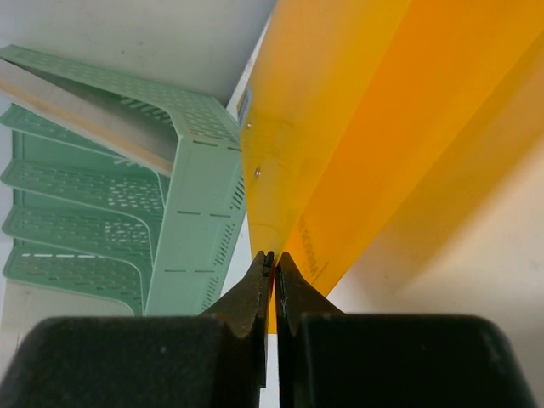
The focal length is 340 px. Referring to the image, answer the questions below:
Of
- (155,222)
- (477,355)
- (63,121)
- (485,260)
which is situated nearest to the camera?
(477,355)

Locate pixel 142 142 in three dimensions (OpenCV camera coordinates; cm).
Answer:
(-13.7, -6.5, 34.0)

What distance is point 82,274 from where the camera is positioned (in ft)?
1.790

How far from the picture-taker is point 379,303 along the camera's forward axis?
19.4 cm

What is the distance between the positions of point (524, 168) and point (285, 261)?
103 mm

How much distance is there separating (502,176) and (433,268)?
0.053 m

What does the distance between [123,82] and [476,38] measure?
426mm

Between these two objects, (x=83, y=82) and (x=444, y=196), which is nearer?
(x=444, y=196)

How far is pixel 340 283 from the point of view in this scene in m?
0.227

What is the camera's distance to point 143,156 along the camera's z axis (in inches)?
12.87

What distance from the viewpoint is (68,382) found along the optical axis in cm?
3.0

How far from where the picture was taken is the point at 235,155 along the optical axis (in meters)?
0.345

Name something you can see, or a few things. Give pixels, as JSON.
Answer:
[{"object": "orange folder", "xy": [357, 127]}]

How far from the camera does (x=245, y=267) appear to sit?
376 mm

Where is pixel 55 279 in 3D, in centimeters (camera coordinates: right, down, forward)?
(-34.8, 11.5, 52.2)

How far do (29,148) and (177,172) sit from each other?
32.4cm

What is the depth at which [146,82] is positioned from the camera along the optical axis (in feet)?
1.578

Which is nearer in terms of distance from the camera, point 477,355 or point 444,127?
point 477,355
